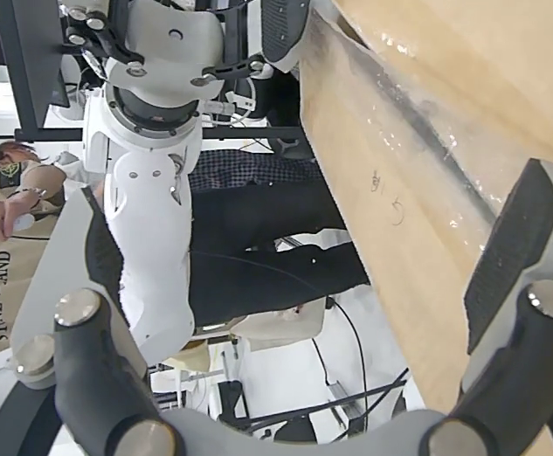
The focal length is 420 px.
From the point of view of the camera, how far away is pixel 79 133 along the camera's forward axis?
2.455ft

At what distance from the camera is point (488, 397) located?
64 mm

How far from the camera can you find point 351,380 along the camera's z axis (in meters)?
1.66

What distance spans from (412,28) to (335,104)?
0.10 metres

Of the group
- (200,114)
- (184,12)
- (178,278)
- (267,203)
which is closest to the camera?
(184,12)

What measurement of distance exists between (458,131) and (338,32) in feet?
0.38

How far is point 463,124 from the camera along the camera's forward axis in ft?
0.50

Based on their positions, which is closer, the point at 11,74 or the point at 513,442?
the point at 513,442

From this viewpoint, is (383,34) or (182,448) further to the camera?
(383,34)

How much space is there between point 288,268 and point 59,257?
91.5 centimetres

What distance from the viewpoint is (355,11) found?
215 mm

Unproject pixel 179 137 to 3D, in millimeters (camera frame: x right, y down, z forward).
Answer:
(-80, -73, 353)

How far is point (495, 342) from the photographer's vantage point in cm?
7.3

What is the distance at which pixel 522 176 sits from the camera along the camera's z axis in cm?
9.0

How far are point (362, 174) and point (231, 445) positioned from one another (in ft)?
0.65

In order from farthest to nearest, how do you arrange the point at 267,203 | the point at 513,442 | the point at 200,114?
1. the point at 267,203
2. the point at 200,114
3. the point at 513,442

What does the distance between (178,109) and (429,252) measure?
0.684 ft

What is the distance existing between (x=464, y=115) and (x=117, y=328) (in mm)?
134

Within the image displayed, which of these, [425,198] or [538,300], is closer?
[538,300]

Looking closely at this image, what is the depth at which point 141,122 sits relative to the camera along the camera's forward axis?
12.56 inches

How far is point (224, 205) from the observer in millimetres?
973

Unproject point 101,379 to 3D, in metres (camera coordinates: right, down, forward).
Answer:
(-0.027, 0.023, 0.075)

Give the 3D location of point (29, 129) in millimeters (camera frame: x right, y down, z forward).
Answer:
(-399, -156, 705)
